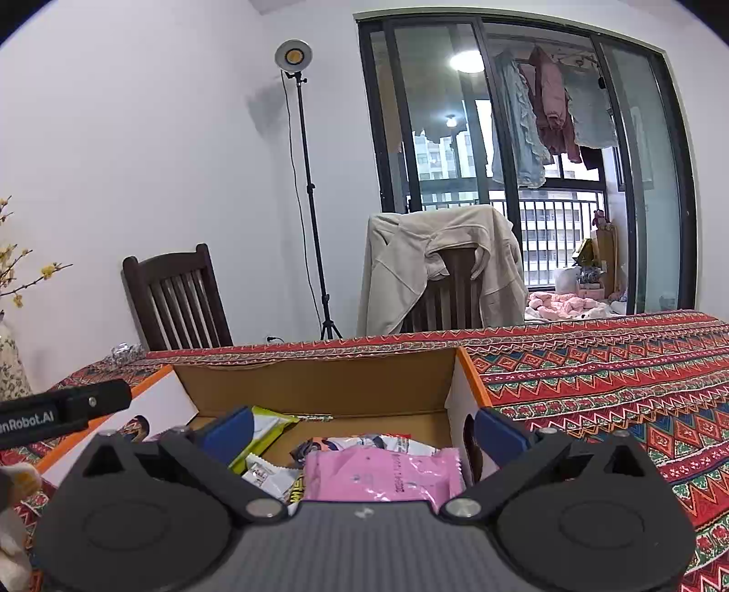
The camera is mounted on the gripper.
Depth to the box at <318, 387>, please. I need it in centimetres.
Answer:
33.6 cm.
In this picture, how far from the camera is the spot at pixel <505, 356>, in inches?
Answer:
17.1 in.
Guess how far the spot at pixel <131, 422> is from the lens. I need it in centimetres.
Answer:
26.8 cm.
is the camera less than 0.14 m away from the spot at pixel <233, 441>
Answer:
Yes.
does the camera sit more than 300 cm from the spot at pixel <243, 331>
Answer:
No.
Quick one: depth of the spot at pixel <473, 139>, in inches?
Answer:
66.9 in.
